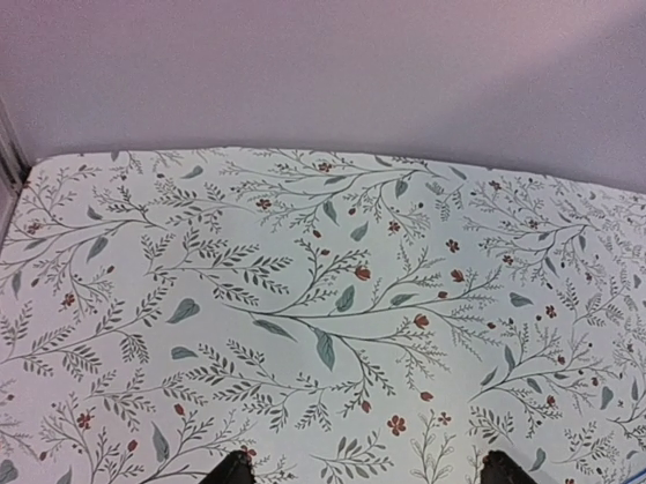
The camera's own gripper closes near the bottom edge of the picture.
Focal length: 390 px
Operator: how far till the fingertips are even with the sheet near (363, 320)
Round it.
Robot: 0.25 metres
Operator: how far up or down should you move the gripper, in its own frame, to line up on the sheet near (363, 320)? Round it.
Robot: down: 0.11 metres
